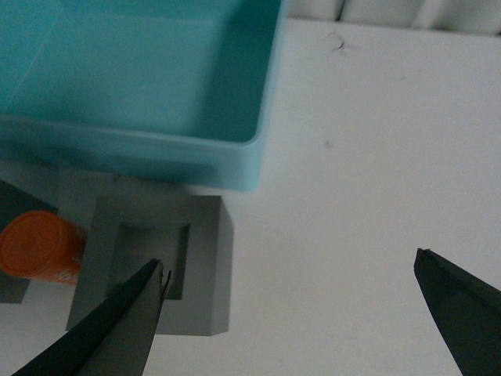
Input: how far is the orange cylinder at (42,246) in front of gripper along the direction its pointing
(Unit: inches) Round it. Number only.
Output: 3
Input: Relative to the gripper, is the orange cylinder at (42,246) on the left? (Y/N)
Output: Y
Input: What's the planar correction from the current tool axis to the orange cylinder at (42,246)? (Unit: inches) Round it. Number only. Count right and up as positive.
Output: [-6, -3]
